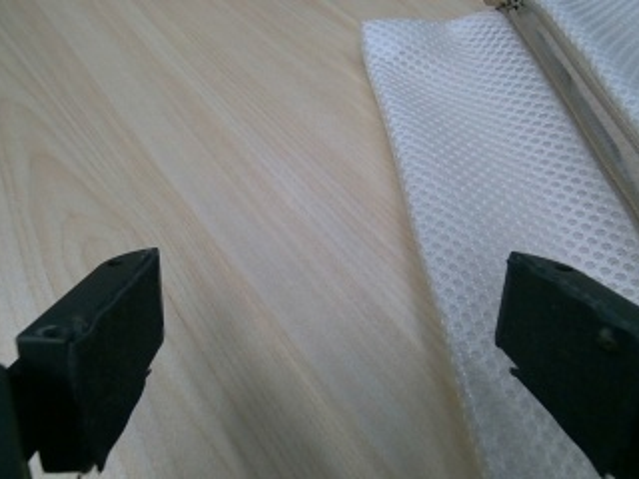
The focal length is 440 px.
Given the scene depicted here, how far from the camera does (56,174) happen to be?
0.16 meters

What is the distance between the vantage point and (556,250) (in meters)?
0.14

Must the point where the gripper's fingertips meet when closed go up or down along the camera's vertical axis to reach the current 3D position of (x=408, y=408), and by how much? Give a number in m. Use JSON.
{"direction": "down", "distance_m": 0.039}

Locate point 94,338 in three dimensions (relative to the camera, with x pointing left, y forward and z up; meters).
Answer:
(0.034, 0.063, -0.015)

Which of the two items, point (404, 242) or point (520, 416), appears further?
point (404, 242)

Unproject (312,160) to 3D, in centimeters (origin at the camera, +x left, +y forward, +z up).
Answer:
(0.3, 16.4, 3.0)

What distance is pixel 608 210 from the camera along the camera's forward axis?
0.461ft

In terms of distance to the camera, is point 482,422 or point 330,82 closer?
point 482,422

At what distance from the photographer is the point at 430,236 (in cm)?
13.9

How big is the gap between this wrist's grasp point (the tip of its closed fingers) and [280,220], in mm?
41

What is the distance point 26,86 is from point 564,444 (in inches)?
9.35

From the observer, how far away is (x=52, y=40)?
0.667ft

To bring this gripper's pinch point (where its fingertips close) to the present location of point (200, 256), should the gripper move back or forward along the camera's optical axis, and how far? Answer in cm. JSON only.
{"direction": "forward", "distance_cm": 2.8}

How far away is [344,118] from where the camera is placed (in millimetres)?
177

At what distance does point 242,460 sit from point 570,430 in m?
0.07

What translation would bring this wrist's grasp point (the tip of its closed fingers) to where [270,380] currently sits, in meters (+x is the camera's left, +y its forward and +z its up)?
(0.014, 0.008, -0.033)

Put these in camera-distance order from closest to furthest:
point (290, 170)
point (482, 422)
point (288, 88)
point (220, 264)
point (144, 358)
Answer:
1. point (144, 358)
2. point (482, 422)
3. point (220, 264)
4. point (290, 170)
5. point (288, 88)

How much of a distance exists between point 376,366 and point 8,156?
0.524 ft

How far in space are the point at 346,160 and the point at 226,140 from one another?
48 mm

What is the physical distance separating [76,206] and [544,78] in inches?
7.08

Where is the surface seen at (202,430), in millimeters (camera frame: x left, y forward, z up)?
(31, 113, -51)

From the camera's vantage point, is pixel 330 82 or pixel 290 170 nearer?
pixel 290 170

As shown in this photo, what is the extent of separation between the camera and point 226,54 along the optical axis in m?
0.20

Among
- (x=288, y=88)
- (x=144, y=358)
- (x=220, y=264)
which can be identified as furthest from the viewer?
(x=288, y=88)

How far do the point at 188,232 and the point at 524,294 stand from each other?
0.10m

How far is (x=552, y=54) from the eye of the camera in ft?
0.56

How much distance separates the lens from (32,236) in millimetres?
143
